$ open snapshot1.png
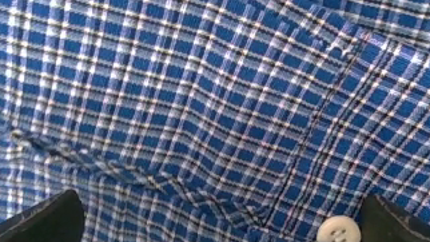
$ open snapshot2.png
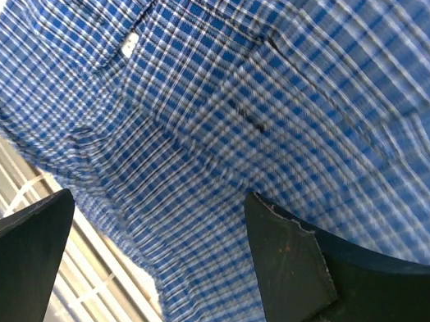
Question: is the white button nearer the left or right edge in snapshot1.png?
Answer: Right

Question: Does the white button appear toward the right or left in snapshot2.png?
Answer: Left

